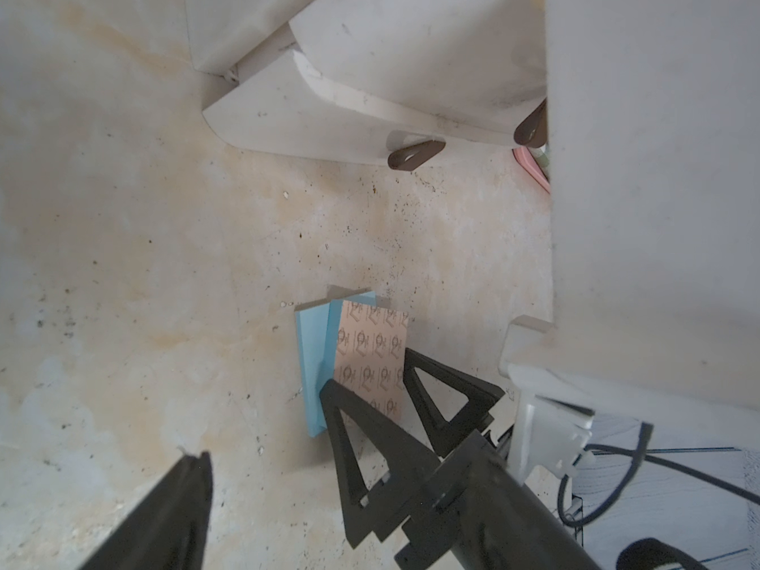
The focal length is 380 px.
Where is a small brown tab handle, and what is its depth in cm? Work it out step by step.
Position in the image: (408, 158)
Edges: (388, 165), (444, 147)
Span in the image = √((444 − 388)² + (165 − 147)²) = 59 px
Physical span ≈ 3.8 cm
Distance from the camera = focal length × physical span ÷ span in the image = 380 × 3.8 ÷ 59 = 24.5 cm
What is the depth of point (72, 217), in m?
0.16
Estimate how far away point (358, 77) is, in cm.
16.2
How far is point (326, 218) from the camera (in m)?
0.26
